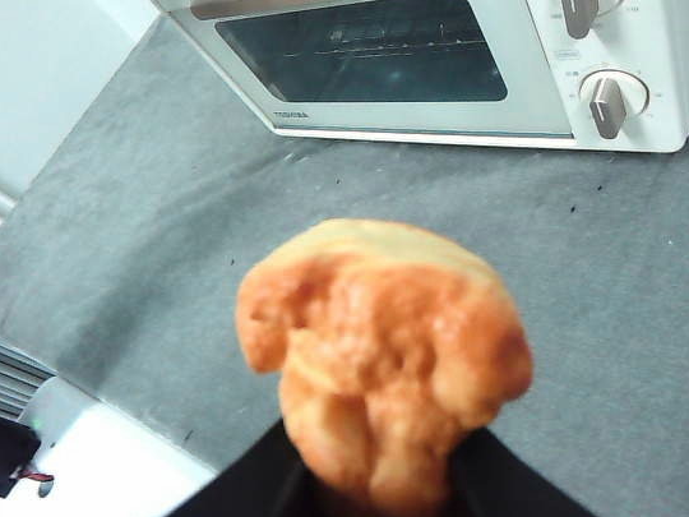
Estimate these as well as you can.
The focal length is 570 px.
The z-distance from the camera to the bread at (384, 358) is 8.1 centimeters.
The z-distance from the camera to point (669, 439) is 28.5 centimeters.
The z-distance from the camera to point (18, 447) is 52.8 centimeters.
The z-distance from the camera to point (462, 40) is 33.9 centimeters.
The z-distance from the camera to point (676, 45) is 27.6 centimeters.
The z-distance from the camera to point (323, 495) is 8.6 centimeters.
